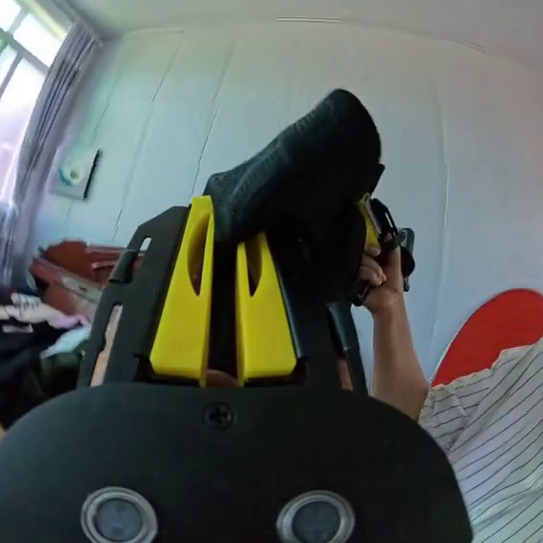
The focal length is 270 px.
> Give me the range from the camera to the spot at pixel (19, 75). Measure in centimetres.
I'd estimate 137.4 centimetres.
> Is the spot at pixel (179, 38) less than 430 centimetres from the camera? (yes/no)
Yes.
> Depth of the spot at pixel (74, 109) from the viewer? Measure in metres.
Depth: 2.042 metres.
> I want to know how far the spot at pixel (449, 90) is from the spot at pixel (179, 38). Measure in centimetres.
My estimate is 265.3 centimetres.
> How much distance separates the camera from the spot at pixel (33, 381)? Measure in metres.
0.702 metres, roughly.
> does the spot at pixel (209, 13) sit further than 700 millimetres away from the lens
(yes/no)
Yes.
